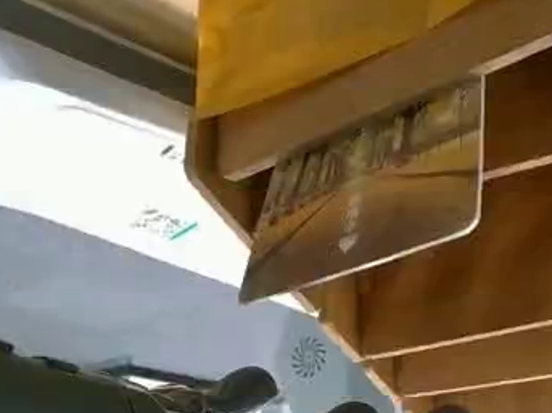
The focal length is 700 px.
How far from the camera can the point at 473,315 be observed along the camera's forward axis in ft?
0.642

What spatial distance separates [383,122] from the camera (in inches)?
5.98

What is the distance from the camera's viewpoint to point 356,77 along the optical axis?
0.160m

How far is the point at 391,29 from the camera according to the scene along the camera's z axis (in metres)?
0.157

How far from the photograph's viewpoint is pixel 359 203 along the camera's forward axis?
0.139 meters

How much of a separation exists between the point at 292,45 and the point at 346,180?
46 mm

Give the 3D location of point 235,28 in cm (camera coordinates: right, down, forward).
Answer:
(-1.0, -4.7, 19.1)

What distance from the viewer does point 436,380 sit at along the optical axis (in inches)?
8.55

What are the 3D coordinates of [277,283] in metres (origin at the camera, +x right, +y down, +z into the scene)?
(0.001, 0.015, 0.139)

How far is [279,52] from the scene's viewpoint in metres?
0.177

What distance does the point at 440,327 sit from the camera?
0.659 feet

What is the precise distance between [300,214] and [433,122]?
3.4 centimetres

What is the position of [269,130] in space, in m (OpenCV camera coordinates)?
(-0.001, -0.018, 0.173)

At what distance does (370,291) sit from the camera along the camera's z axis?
0.728 feet

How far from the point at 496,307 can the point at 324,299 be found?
0.164ft

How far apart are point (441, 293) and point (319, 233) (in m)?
0.080
